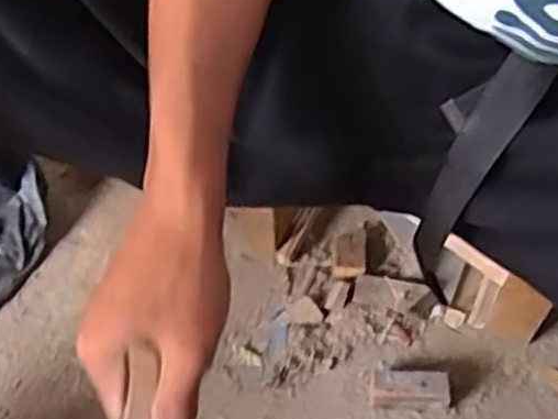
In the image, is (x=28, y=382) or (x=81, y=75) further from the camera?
(x=28, y=382)

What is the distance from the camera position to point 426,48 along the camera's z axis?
41.1 centimetres

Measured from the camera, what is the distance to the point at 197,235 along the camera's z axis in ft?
1.259

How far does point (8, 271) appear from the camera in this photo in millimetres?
790

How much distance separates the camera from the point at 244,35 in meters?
0.416

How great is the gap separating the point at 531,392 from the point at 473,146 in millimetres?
385

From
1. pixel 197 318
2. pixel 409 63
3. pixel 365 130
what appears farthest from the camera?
pixel 365 130

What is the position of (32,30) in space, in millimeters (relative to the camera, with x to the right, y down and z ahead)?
(-129, -93, 420)

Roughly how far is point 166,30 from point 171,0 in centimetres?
1.4

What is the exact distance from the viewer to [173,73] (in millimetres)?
392

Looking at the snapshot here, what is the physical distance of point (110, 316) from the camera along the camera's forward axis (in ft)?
1.250

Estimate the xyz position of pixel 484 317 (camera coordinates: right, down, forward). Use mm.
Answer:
(191, 100, 732)

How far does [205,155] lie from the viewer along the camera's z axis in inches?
15.40

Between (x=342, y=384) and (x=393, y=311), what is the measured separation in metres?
0.084

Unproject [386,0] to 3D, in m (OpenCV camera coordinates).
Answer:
(0.053, -0.104, 0.404)

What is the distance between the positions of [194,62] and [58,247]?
468 millimetres

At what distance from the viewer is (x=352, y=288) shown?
754 millimetres

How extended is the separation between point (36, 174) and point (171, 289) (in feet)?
1.571

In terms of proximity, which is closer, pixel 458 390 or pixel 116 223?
pixel 458 390

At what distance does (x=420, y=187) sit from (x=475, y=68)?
0.101m

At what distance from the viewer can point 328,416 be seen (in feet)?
2.323

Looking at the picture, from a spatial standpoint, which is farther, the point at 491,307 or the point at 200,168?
the point at 491,307

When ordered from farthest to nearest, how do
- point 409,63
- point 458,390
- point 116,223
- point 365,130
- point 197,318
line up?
point 116,223 > point 458,390 > point 365,130 > point 409,63 > point 197,318
